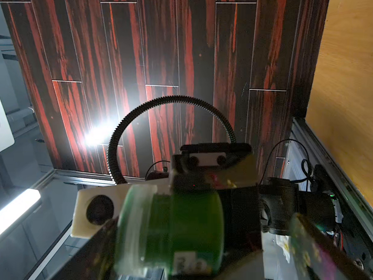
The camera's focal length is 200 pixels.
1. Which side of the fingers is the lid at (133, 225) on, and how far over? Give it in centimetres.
3 left
